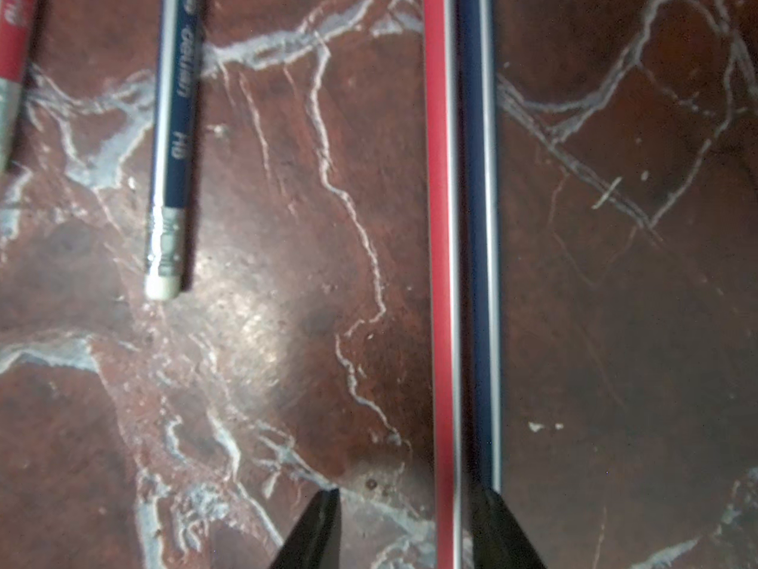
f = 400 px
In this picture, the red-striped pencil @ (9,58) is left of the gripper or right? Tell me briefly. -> Left for the red-striped pencil @ (9,58).
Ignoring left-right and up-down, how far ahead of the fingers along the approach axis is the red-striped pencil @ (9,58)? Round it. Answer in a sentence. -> That'd be 3 cm.
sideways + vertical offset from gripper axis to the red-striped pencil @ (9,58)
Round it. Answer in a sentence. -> Move 8 cm left and 9 cm up.
